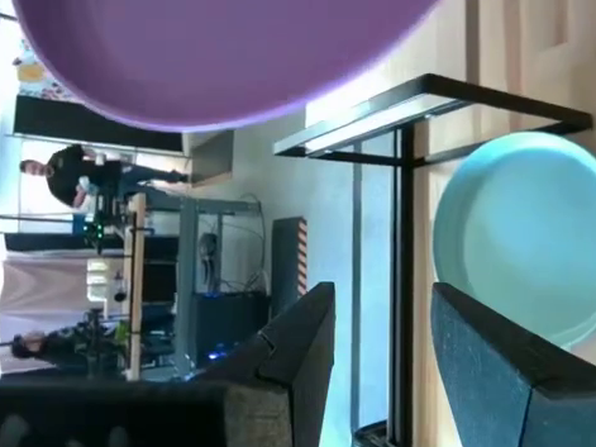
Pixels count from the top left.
How far is the purple plate @ (180, 63) from me, looking through this camera?
A: 43.1 cm
B: 15.0 cm
C: 25.4 cm
D: 73.1 cm
B
How far is the pale blue-green plate @ (532, 231) from me, looking through this camera?
A: 17.0 cm
B: 35.6 cm
C: 3.9 cm
D: 8.1 cm
B
To get my fingers lined up with the pale blue-green plate @ (532, 231), which way and how far do I move sideways?
A: 14.7 cm to the left
B: 14.7 cm to the right
B
